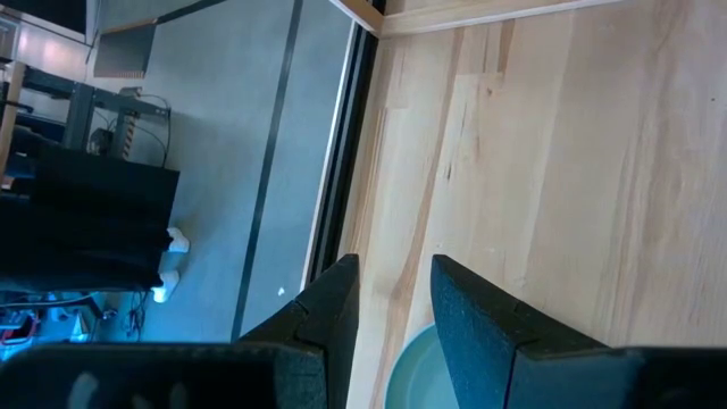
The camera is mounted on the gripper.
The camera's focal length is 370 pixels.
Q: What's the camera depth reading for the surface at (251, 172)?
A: 6 feet
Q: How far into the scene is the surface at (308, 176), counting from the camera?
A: 5 feet
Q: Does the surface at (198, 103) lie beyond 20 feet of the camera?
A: no
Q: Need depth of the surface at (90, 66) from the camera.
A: 13 feet
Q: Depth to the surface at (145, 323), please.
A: 8 feet
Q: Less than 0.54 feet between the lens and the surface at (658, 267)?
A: no
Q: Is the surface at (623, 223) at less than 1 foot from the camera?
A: yes
